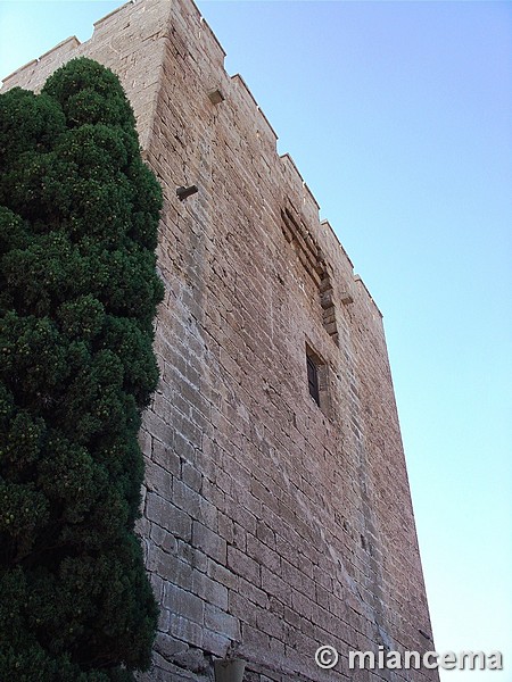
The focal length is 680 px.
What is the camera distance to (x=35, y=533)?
239 cm

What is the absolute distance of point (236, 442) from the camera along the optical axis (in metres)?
4.73

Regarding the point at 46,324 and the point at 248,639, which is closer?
the point at 46,324

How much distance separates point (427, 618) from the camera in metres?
8.02

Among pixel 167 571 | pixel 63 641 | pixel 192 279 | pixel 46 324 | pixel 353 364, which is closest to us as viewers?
pixel 63 641

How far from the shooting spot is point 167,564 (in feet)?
11.6

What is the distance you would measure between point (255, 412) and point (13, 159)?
2624mm

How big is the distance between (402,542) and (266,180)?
4.46 metres

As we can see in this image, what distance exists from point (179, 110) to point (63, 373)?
12.2 ft

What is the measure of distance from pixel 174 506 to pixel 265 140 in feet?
16.9

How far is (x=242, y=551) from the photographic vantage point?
4.35m

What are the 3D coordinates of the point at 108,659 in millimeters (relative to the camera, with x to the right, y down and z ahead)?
(-532, 1151, 2459)

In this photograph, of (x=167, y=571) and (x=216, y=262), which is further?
(x=216, y=262)

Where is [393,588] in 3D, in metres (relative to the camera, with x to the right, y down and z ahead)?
(1.43, 2.58, 7.10)

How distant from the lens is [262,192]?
280 inches

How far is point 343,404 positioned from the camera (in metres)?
7.45

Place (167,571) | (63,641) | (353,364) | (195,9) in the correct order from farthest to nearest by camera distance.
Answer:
(353,364) → (195,9) → (167,571) → (63,641)

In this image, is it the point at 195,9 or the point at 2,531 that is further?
the point at 195,9

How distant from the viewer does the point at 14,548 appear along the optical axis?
7.82 ft

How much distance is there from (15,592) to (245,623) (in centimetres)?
217

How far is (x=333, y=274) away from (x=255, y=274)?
2762 millimetres

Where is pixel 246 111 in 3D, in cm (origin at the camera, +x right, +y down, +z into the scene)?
(-10, -249, 739)

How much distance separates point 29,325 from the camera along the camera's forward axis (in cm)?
270
